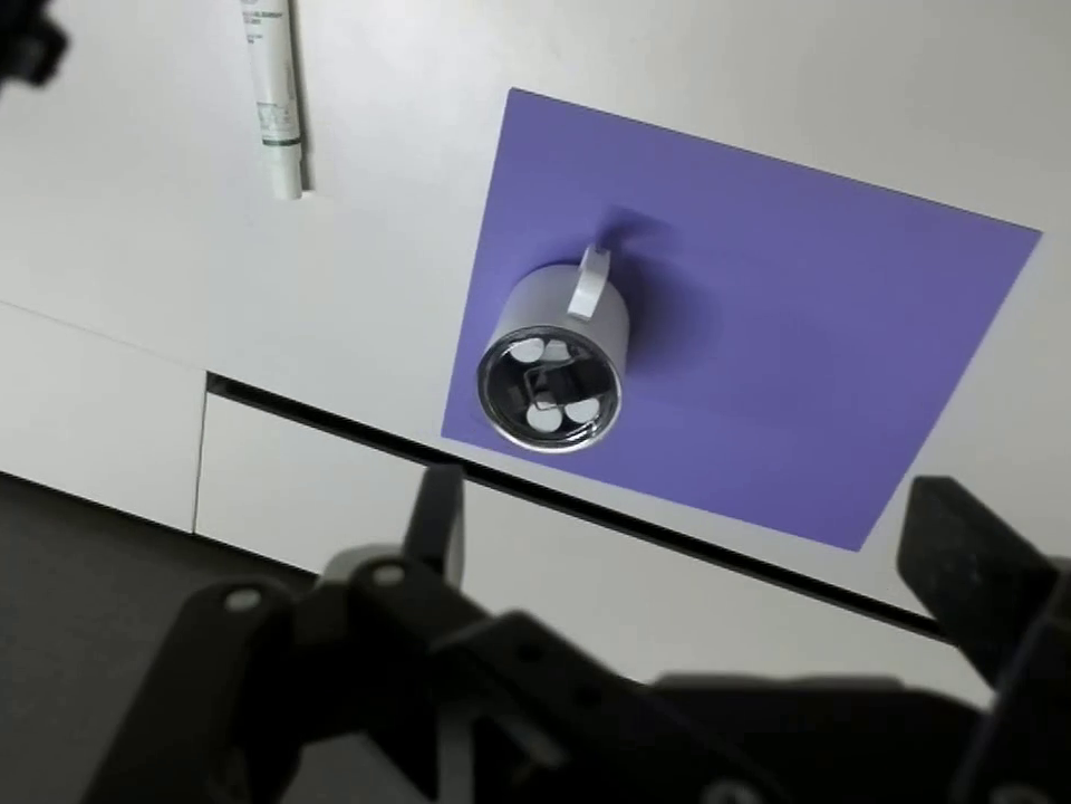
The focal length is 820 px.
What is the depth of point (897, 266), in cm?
50.2
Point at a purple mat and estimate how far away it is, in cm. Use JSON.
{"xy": [797, 335], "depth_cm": 53.5}
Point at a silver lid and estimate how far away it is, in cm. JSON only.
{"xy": [548, 390], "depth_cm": 48.2}
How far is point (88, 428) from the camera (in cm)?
67.3
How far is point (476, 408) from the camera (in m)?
0.601
